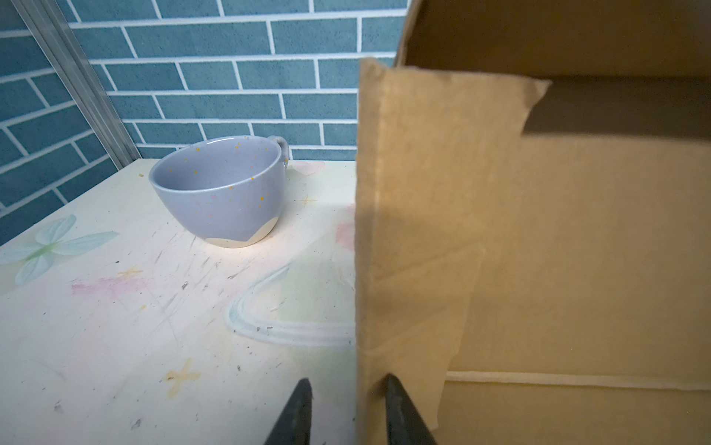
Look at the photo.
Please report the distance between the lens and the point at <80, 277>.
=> Roughly 250 mm
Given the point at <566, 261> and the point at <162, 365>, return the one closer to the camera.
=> The point at <566, 261>
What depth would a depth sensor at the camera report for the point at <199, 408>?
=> Roughly 161 mm
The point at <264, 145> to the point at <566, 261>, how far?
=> Roughly 278 mm
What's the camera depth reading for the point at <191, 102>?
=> Roughly 422 mm
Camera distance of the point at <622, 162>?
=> Roughly 94 mm
